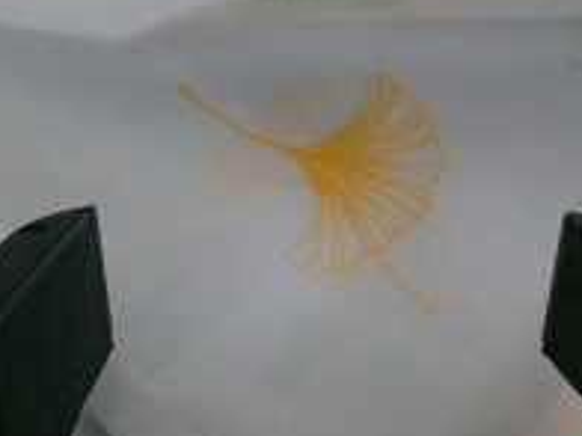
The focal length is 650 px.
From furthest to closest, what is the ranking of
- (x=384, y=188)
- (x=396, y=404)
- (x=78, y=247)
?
(x=384, y=188) > (x=396, y=404) > (x=78, y=247)

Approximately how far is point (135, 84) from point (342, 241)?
0.189ft

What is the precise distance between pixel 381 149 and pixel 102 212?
2.40 inches

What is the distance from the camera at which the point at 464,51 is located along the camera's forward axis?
16.2 centimetres

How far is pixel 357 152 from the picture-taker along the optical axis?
0.465 feet

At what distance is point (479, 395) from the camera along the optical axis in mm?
116

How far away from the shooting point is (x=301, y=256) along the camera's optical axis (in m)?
0.127

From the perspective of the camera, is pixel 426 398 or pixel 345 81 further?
pixel 345 81

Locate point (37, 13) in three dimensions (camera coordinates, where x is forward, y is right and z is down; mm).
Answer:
(149, -58, -47)

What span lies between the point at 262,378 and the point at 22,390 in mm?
50

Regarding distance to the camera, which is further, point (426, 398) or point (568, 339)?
point (426, 398)

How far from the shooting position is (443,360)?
11.9cm

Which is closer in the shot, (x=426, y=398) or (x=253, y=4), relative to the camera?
(x=426, y=398)

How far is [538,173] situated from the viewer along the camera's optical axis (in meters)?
0.146

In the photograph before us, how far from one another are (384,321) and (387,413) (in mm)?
18

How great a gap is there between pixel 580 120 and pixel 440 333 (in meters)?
0.070

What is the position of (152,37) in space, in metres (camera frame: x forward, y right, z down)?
(0.150, -0.032, -0.041)

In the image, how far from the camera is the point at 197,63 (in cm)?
14.8

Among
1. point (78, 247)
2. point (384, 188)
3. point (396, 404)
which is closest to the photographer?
point (78, 247)

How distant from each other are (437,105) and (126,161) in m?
0.072

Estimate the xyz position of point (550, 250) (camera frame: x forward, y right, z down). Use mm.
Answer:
(136, 55, 7)

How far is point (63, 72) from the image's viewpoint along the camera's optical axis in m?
0.141

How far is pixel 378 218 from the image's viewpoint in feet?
0.439
